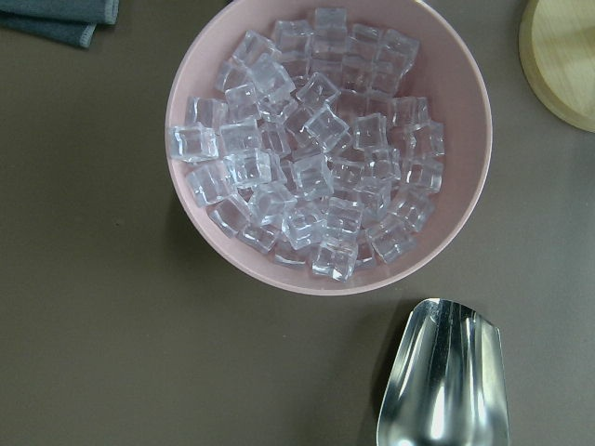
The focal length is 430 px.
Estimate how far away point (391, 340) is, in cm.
35.5
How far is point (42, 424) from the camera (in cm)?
35.4
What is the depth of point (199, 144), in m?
0.271
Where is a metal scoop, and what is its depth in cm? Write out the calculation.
Pixel: (444, 395)
Endpoints: (391, 372), (503, 372)
Size in the image = 503 − 391 = 112 px
Real size ≈ 8.6 cm
Distance from the camera = focal length × real size ÷ size in the image = 430 × 8.6 ÷ 112 = 33.0 cm
